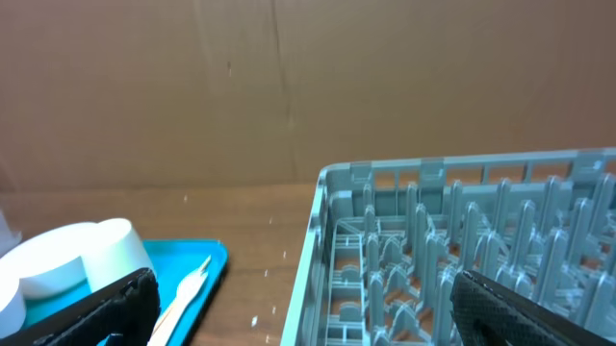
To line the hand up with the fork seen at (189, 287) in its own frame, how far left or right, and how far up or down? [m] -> Aligning the claw with the fork seen at (189, 287) in gripper coordinates takes 0.140 m to the left and 0.208 m down.
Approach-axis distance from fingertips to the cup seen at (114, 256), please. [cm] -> Looks like 21.2 cm.
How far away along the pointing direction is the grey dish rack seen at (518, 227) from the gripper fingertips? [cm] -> Approx. 20.7 cm.
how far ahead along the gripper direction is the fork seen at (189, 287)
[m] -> 0.206 m more.
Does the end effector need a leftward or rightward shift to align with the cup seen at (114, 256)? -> That's left.
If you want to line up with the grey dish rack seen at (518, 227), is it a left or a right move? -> Going by the photo, right.
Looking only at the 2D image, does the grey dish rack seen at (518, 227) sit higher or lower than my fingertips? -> The grey dish rack seen at (518, 227) is higher in the 2D image.
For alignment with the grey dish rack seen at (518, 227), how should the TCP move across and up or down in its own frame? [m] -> Go 0.227 m to the right and 0.121 m down.
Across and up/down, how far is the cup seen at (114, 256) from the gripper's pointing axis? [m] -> The alignment correction needed for the cup seen at (114, 256) in the tool frame is 0.223 m to the left and 0.167 m down.
